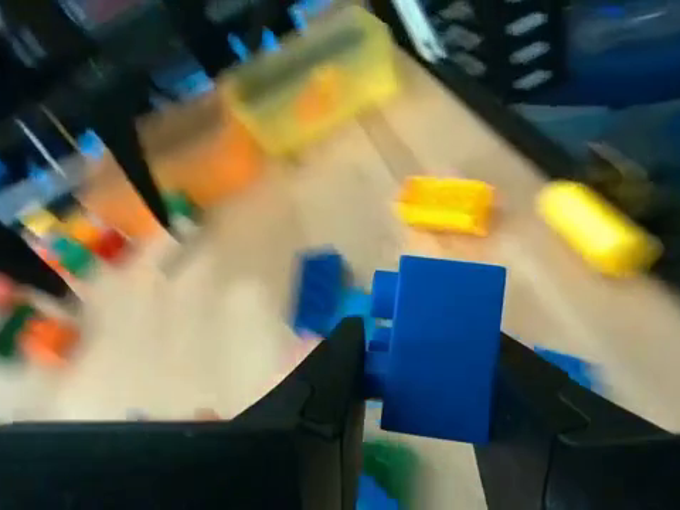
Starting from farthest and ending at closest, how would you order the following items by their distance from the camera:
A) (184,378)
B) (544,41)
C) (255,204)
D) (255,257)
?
(544,41), (255,204), (255,257), (184,378)

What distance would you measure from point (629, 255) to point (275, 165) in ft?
1.20

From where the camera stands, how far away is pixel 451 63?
0.50 m

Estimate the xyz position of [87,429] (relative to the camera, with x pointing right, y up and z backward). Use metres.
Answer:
(-0.020, -0.014, -0.036)

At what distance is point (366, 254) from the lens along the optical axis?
36.5 cm

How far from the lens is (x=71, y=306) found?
494 millimetres

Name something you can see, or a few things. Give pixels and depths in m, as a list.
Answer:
- blue block (442, 344): 0.078 m

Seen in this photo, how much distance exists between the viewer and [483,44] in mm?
609

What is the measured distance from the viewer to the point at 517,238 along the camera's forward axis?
314mm

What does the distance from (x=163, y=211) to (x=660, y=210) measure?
0.883 ft

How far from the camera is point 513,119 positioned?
395 millimetres

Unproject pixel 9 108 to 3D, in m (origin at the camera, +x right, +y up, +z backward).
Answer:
(-0.133, 0.059, -0.188)

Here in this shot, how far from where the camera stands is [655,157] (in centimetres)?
24.3

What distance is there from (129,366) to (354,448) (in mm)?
367

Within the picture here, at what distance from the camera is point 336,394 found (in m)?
0.07

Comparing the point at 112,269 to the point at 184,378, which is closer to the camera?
the point at 184,378

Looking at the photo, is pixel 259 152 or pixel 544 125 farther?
pixel 259 152

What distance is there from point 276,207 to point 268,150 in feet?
0.30
